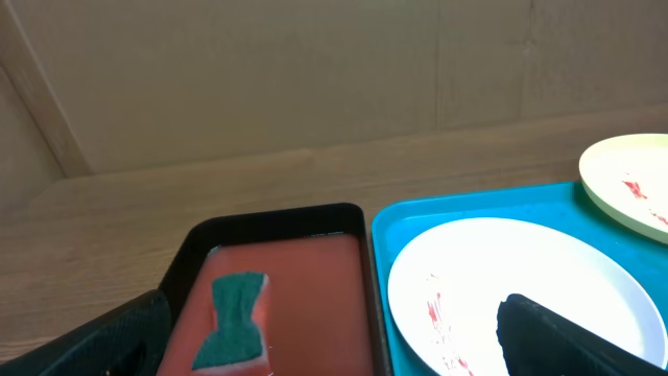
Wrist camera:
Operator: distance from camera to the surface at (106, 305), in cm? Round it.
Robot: 34 cm
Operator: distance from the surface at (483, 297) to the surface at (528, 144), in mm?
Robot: 330 mm
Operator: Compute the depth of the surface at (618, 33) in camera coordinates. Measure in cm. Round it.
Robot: 53 cm
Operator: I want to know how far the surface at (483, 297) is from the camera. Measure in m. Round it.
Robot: 0.28 m
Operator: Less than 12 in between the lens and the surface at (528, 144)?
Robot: Nope
